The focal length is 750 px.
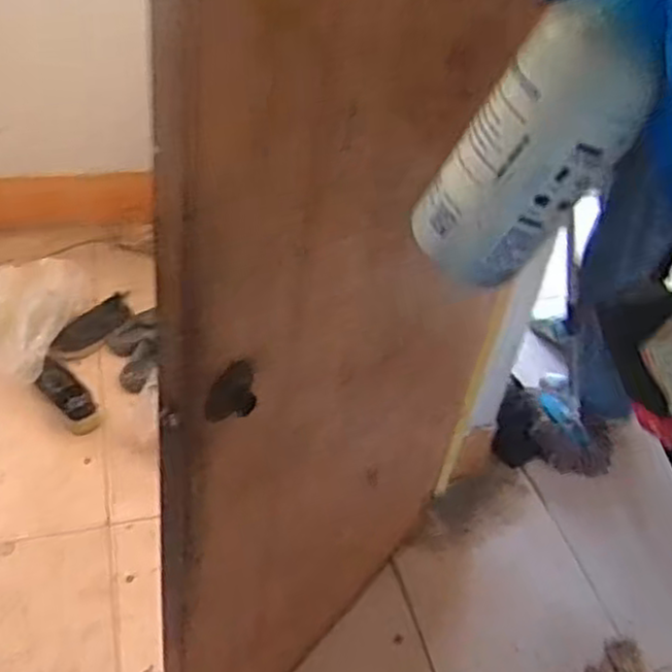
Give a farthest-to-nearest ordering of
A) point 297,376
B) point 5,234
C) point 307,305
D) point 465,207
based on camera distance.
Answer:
point 5,234
point 297,376
point 307,305
point 465,207

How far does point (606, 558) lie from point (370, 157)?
146.9 cm

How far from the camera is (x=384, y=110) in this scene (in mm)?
681

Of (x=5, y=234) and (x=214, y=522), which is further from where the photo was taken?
(x=5, y=234)

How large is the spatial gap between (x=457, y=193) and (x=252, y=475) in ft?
2.04

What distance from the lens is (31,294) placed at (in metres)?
2.15

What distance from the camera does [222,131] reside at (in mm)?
542

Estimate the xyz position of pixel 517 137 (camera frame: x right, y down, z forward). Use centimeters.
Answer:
(8.2, -9.1, 33.7)

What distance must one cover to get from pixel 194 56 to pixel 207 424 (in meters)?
0.39

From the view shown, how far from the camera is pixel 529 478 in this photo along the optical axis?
6.830 feet

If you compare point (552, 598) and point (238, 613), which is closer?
point (238, 613)

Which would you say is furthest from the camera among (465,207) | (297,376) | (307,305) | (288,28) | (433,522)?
(433,522)

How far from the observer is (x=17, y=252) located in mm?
2515

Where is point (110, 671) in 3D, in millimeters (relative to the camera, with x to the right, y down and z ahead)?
(-455, 666, 1565)

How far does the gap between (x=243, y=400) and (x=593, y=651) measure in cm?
131.0

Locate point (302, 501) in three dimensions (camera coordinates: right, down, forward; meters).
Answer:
(-0.053, 0.245, 1.163)

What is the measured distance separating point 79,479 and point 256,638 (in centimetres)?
83.8

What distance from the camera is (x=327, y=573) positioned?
145.8 cm

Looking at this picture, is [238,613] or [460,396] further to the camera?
[460,396]

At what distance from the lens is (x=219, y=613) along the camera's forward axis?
41.59 inches

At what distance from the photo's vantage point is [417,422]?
1.51 m

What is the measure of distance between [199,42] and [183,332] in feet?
0.86

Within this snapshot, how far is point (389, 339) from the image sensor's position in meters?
1.00
